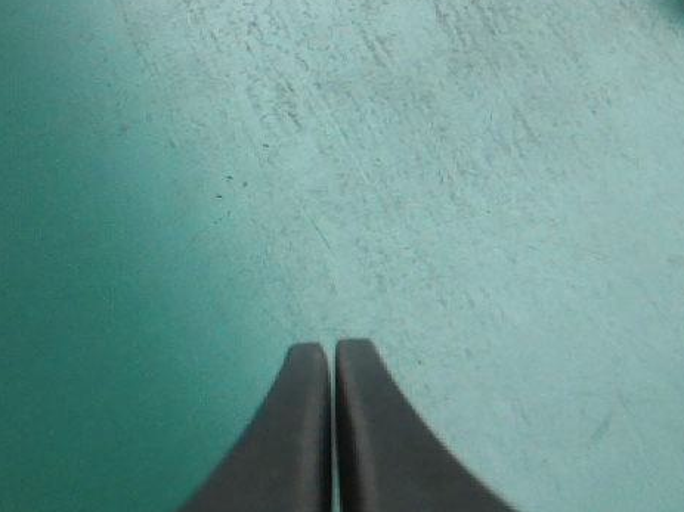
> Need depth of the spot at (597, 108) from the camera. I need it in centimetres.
About 43.8 centimetres.
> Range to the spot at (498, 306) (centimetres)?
About 40.0 centimetres.
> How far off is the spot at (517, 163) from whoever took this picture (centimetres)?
About 42.9 centimetres.
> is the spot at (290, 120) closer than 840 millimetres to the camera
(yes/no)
Yes.
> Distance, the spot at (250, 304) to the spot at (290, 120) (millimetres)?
About 120 millimetres.
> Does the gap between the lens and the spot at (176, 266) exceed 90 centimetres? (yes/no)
No.
